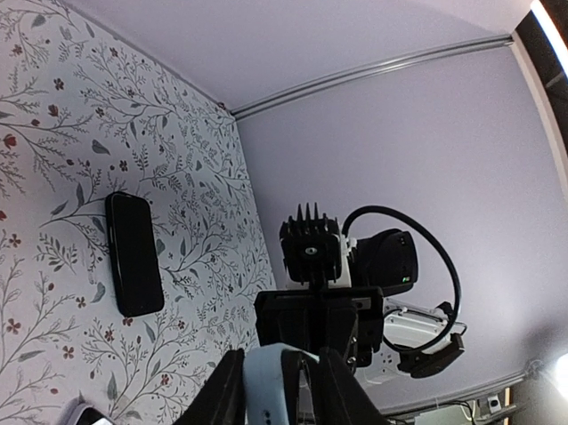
(1) How far does the camera sit from the blue case near (266, 385)? (Unit: millimeters) Use a full sentence.
Solution: Relative to the camera, the blue case near (266, 385) sits at a depth of 75mm.
(2) What's farther from the viewpoint: the spot at pixel (524, 234) or the spot at pixel (144, 306)? Use a full sentence.
Solution: Measured from the camera, the farther of the spot at pixel (524, 234) and the spot at pixel (144, 306) is the spot at pixel (524, 234).
(3) What is the distance between the spot at pixel (449, 239) and the spot at pixel (28, 220), measured point to point? (Unit: millimeters) Use a full sentence.
Solution: The Euclidean distance from the spot at pixel (449, 239) to the spot at pixel (28, 220) measures 889mm.
(4) Is the spot at pixel (449, 239) at less than 300mm from the camera?
Solution: no
